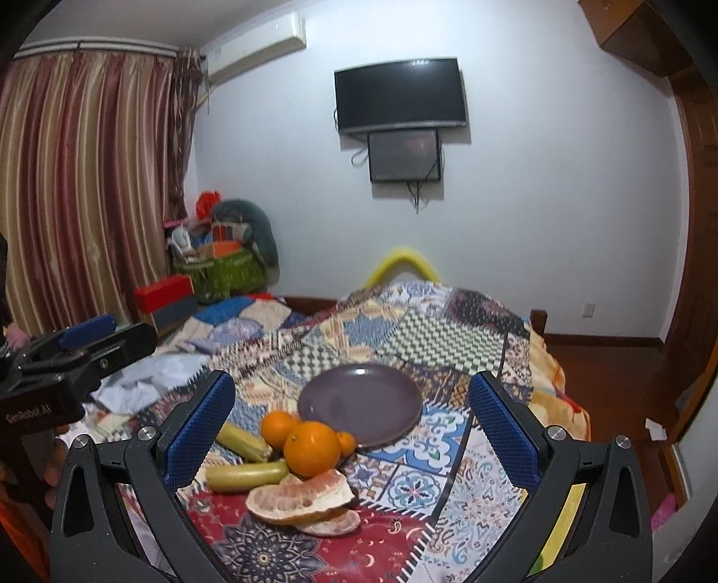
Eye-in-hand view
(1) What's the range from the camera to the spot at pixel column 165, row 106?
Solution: 140 cm.
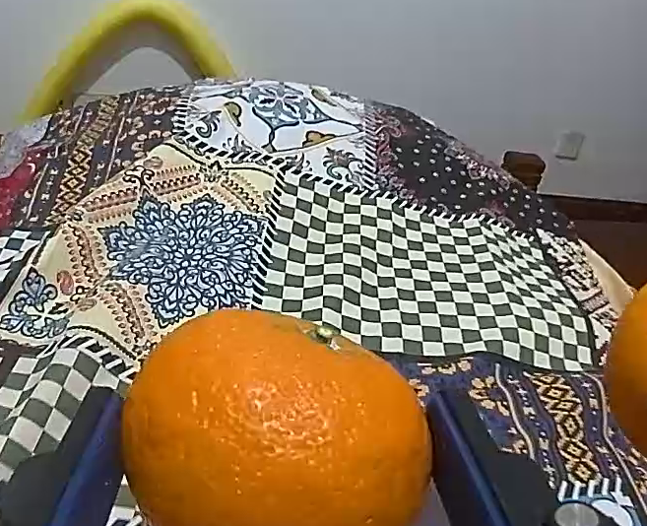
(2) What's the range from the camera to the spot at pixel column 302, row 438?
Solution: 9 cm.
